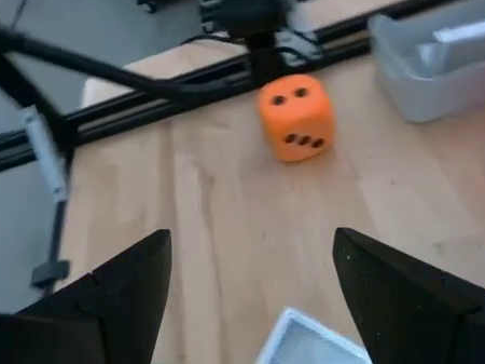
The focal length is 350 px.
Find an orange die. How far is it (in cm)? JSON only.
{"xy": [297, 118], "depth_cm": 40.4}
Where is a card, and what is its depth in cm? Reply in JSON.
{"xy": [310, 347], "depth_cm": 32.8}
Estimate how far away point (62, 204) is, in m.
0.548
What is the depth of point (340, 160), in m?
0.446
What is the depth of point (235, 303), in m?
0.386
